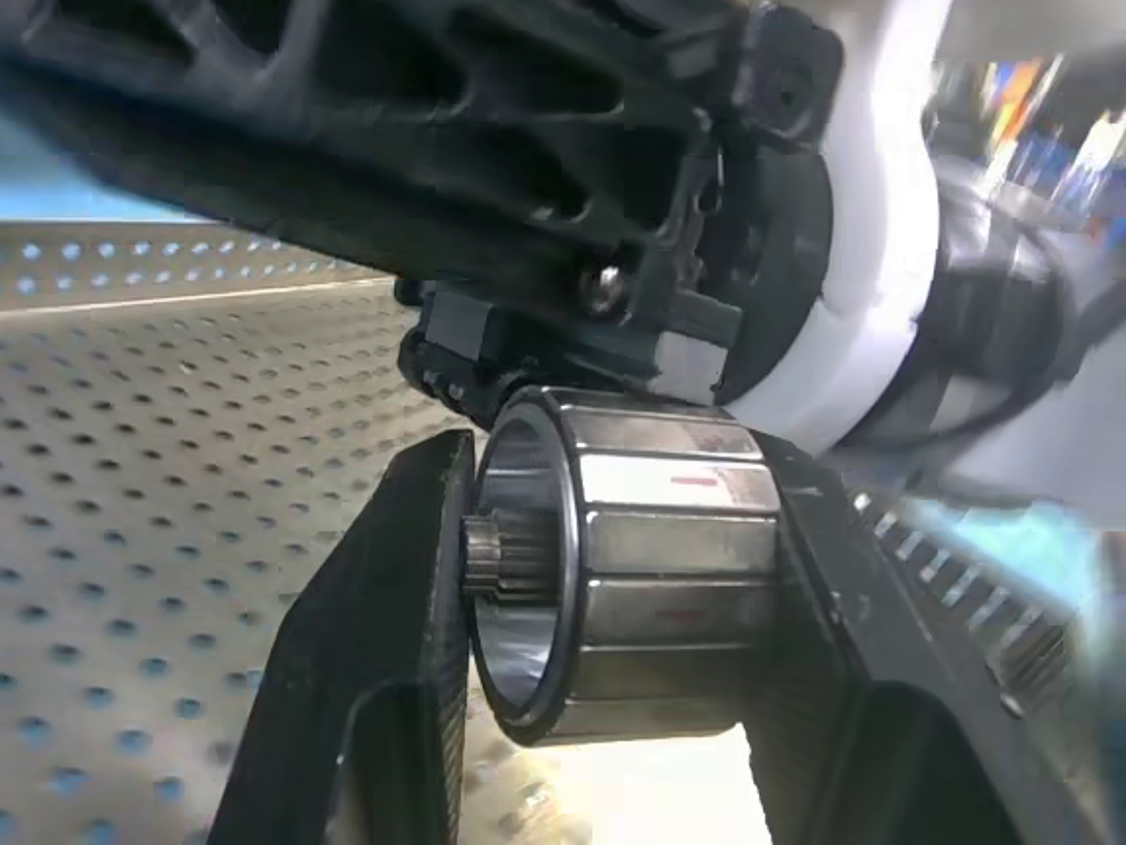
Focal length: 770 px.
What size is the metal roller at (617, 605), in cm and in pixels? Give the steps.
Physical span ≈ 3.3 cm
Edge pixels: (612, 737), (625, 398)
Apparent span = √((625 - 612)² + (737 - 398)²) = 339 px
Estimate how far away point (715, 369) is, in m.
0.099
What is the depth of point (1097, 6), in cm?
9.6
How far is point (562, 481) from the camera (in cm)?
7.1
